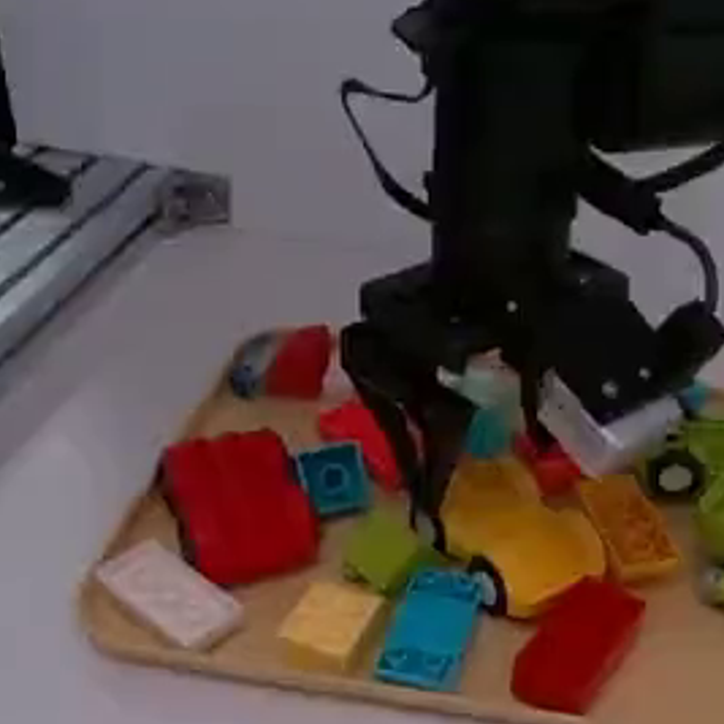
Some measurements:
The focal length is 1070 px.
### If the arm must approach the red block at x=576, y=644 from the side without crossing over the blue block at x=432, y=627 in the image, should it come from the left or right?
right

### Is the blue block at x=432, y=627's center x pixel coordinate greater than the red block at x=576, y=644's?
no

